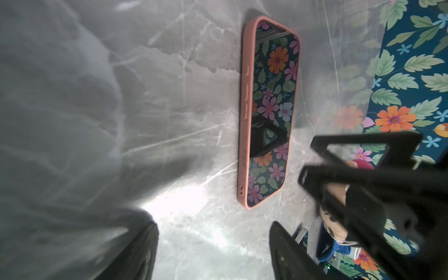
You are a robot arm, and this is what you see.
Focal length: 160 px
In the image from the wrist camera, what shift lines the gripper up on the pink phone case at x=243, y=121? Use a full sentence. -> The alignment correction needed for the pink phone case at x=243, y=121 in the gripper's frame is 0.025 m to the right and 0.043 m up.
How far away along the pointing direction is the pink phone case at x=243, y=121 from the gripper fingertips? Use a full sentence. -> In the pointing direction, the distance still to close between the jaws and the pink phone case at x=243, y=121 is 0.061 m.
